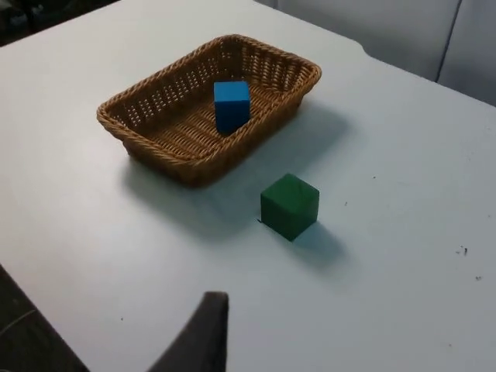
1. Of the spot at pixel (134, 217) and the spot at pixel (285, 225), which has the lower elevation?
It's the spot at pixel (134, 217).
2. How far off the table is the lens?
It's 17.1 in up.
